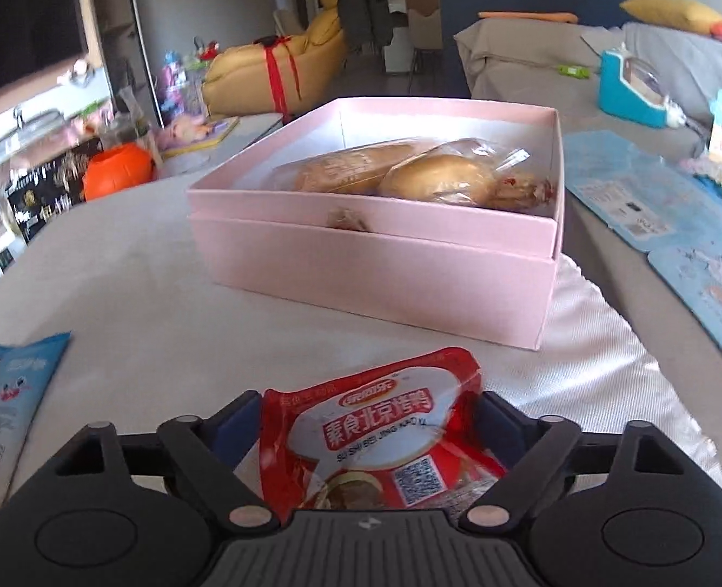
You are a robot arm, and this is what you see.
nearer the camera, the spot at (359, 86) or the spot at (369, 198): The spot at (369, 198).
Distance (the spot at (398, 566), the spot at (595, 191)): 22.3 in.
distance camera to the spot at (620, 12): 45.1 in.
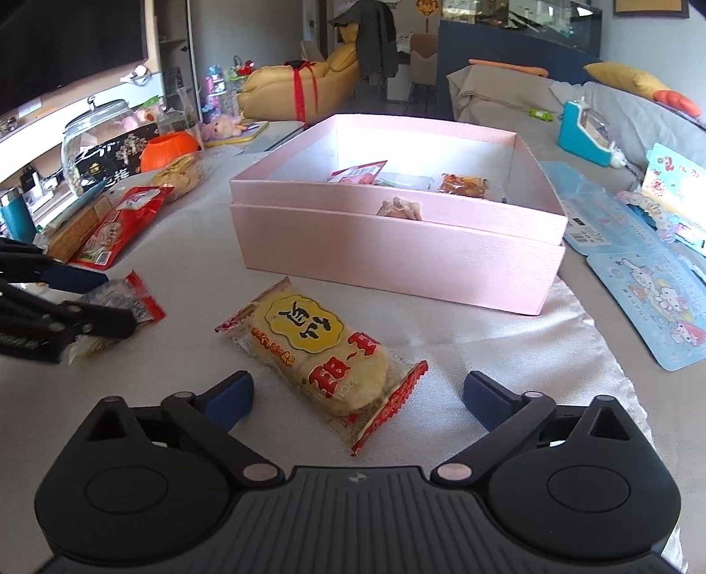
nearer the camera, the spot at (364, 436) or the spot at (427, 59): The spot at (364, 436).
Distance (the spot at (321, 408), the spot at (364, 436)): 0.9 in.
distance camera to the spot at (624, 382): 5.3 in.
